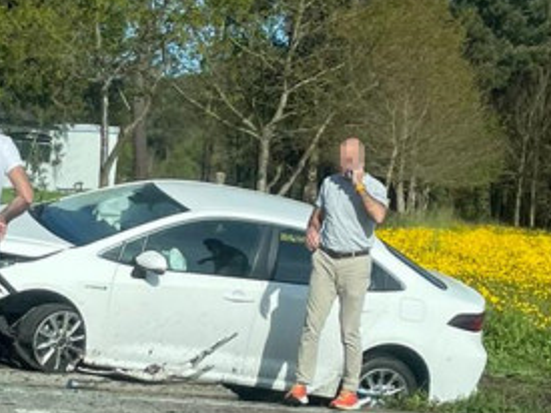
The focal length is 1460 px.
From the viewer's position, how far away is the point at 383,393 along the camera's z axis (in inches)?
415

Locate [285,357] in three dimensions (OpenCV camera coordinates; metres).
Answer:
(0.07, 1.06, 10.38)

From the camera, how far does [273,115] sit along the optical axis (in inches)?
1250

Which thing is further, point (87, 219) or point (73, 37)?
point (73, 37)

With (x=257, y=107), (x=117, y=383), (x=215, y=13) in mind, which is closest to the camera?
(x=117, y=383)

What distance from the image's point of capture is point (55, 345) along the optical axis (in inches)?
390

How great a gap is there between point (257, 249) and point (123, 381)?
1379 mm

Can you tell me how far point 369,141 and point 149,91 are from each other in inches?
390

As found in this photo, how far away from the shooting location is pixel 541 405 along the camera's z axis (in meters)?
10.9

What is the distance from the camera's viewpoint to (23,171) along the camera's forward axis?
7743mm

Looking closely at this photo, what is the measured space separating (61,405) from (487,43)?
151 feet

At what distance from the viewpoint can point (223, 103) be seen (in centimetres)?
3211

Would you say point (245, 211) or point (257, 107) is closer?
point (245, 211)

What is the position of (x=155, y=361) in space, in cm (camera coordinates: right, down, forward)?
(-83, 108, 1013)

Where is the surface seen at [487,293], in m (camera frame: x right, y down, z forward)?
(2.42, 1.00, 17.20)

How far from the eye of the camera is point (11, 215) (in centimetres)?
796

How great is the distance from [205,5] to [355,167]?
18243 mm

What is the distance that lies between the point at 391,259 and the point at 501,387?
4.98 ft

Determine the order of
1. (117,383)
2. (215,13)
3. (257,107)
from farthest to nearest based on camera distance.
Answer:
(257,107) → (215,13) → (117,383)

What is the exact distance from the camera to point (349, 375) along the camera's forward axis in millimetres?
9747

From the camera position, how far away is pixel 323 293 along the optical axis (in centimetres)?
976

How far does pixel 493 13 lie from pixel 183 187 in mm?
44159

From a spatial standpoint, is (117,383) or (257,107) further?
(257,107)
